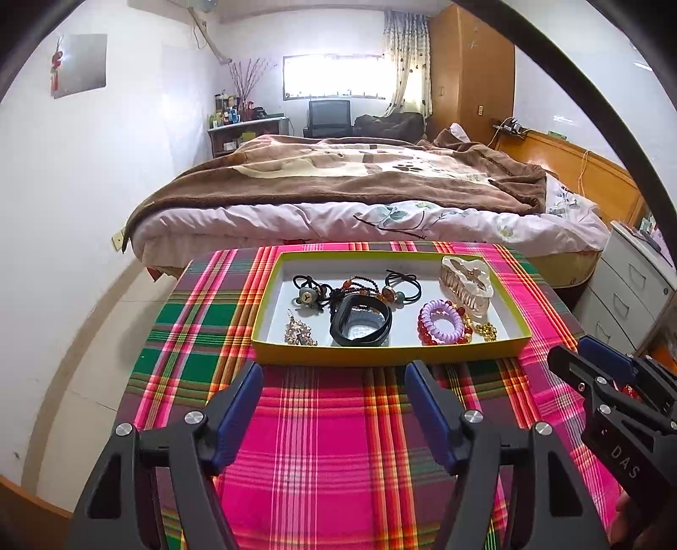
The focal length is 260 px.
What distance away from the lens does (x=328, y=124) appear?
2.219m

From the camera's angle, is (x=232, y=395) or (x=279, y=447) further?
(x=279, y=447)

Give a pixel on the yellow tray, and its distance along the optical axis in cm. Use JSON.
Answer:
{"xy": [381, 354], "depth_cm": 21.6}

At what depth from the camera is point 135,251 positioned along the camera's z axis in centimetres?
64.9

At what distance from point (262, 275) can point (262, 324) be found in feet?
0.380

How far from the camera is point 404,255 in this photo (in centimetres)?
32.5

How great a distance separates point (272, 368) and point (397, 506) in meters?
0.163

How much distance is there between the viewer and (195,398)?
7.95 inches

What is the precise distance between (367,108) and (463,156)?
4.606 feet

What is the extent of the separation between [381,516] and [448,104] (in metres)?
2.584

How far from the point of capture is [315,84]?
2.052 m

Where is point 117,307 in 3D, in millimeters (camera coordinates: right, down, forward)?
(-1171, 60, 1032)

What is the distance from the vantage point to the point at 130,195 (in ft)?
3.613

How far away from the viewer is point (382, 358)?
22.1 cm

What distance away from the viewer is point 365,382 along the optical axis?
221mm

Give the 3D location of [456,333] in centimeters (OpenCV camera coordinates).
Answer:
(12.5, 3.8, 24.8)

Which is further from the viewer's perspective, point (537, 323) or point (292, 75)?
point (292, 75)

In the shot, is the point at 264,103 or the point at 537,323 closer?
the point at 537,323
